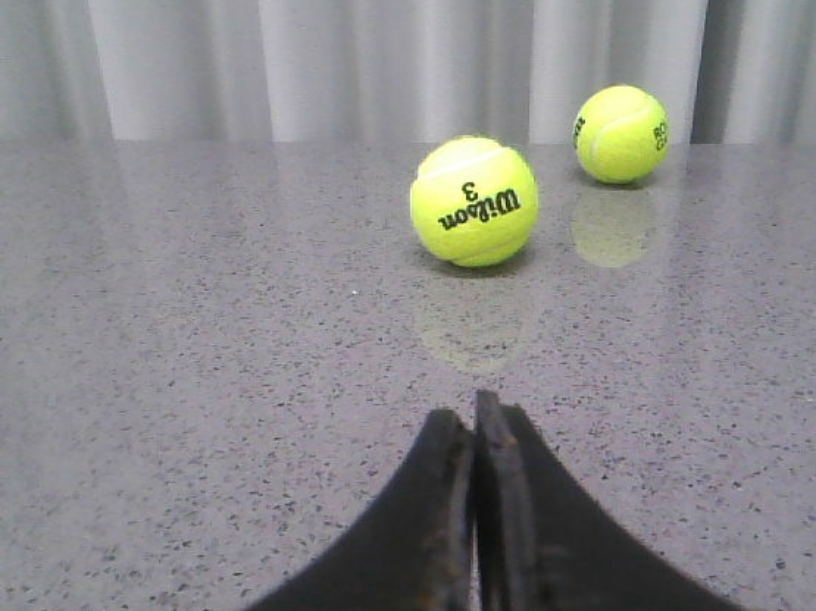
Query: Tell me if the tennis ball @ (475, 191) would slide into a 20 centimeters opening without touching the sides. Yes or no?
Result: yes
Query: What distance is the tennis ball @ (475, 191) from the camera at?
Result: About 35.9 centimeters from the camera.
